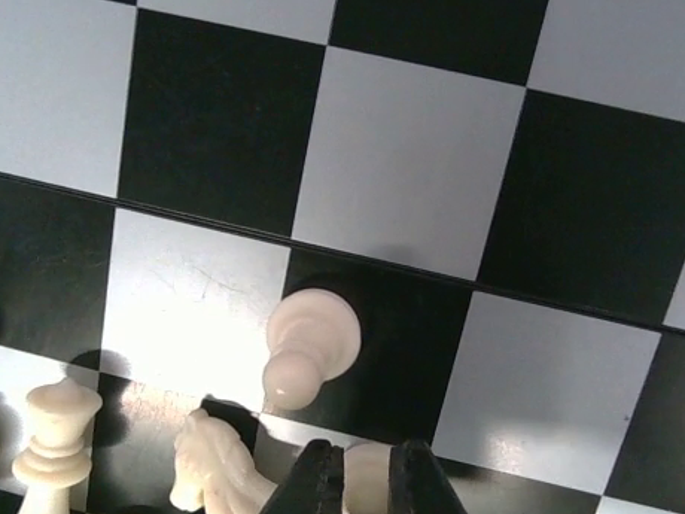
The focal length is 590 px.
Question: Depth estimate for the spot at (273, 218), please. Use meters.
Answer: 0.099

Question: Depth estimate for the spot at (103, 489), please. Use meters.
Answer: 0.116

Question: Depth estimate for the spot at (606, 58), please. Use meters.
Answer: 0.086

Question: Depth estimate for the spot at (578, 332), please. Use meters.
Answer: 0.096

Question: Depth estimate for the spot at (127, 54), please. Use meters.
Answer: 0.097

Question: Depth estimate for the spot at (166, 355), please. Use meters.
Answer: 0.107

